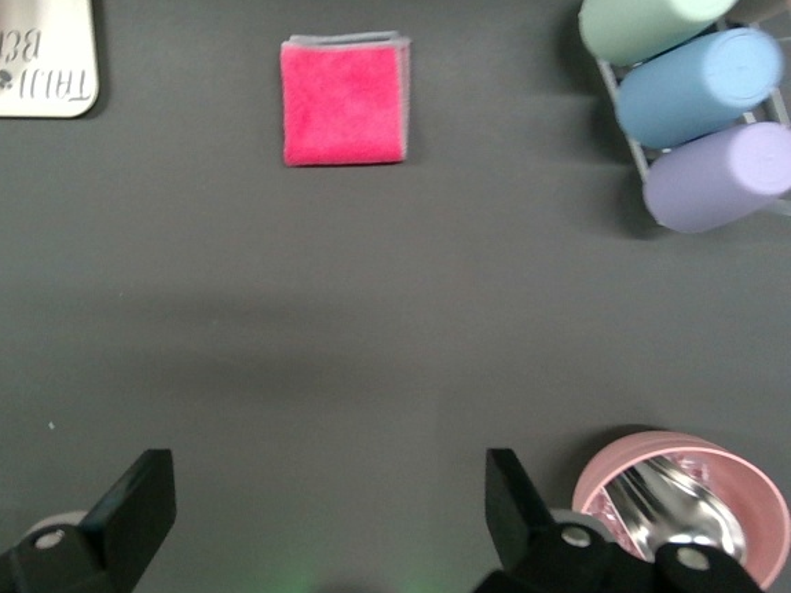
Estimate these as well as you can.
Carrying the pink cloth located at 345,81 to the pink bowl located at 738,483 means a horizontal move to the right in the frame.
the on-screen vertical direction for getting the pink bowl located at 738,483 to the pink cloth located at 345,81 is up
